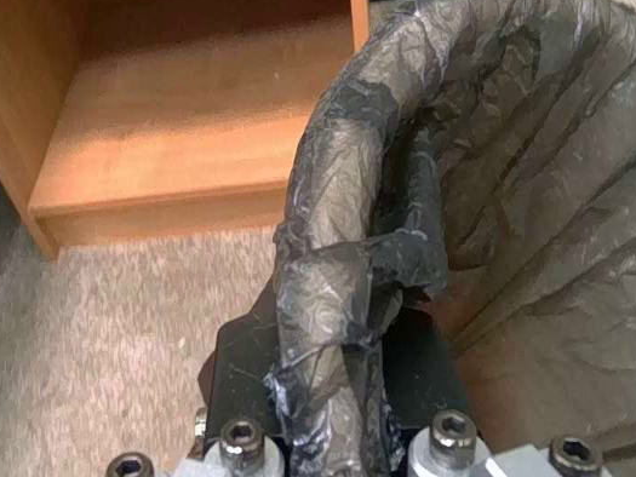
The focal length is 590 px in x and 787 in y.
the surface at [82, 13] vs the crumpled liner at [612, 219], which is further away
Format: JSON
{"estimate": "surface at [82, 13]"}

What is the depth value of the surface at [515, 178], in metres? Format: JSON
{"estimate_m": 0.190}

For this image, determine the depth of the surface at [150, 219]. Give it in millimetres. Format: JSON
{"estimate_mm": 602}

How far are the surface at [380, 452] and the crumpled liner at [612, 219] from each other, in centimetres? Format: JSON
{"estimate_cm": 13.1}

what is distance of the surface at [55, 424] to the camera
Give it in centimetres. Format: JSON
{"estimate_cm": 52.5}

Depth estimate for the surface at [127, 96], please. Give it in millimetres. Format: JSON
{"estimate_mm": 636}

